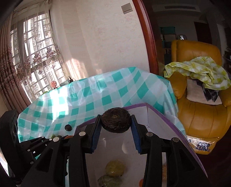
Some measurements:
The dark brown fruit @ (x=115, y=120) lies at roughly four inches from the camera.
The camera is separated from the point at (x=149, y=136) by three inches.
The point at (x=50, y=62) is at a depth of forty inches.
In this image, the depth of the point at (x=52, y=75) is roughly forty-seven inches.
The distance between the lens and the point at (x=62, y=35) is thirty-one inches.
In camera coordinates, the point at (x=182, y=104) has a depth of twenty-four inches.
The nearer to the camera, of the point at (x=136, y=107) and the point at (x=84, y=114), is the point at (x=136, y=107).
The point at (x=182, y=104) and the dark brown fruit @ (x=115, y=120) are thirty inches apart.
